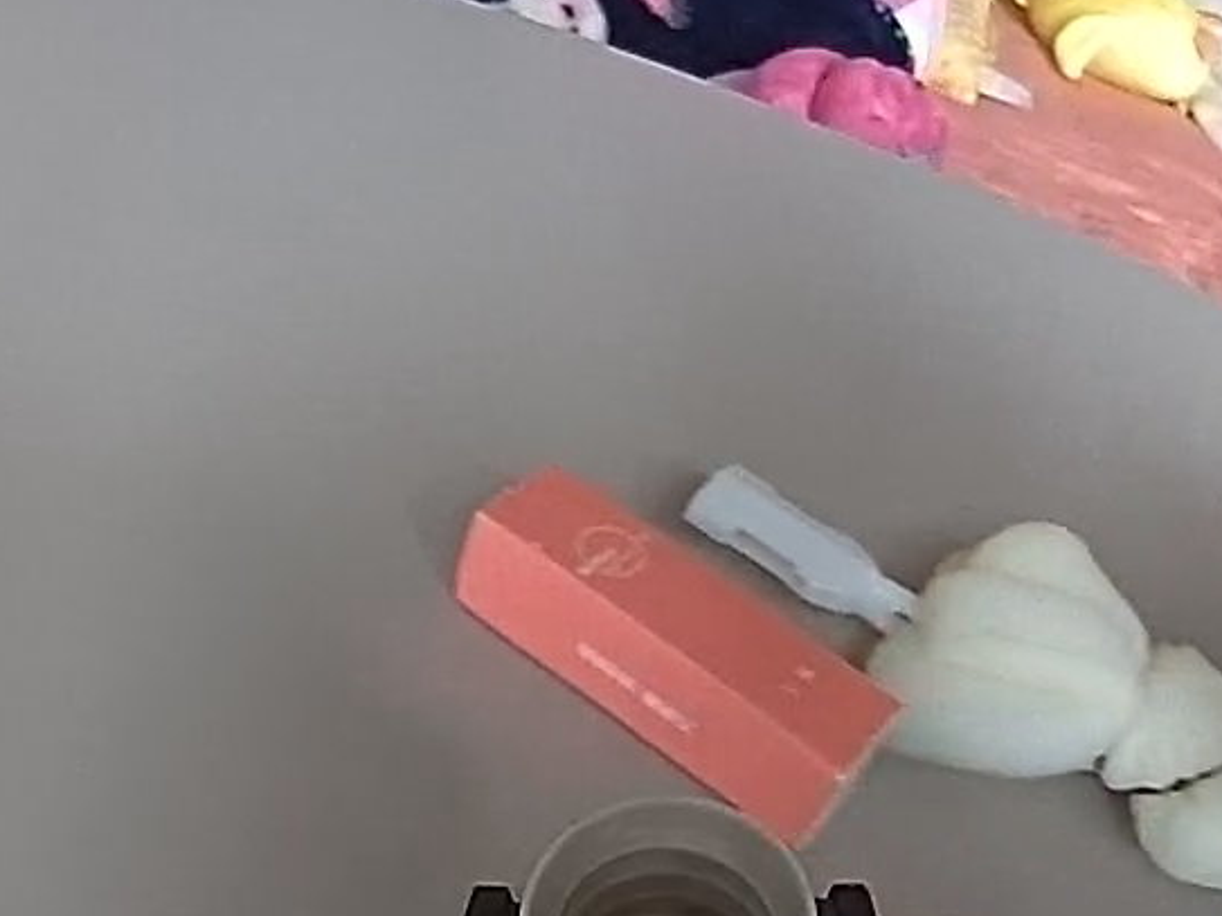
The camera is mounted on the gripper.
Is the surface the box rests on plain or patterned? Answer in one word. Plain
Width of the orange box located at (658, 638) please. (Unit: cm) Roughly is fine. 3 cm
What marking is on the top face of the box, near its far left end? There is a pale round logo printed on it.
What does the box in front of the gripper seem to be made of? It seems to be made of thin cardboard.
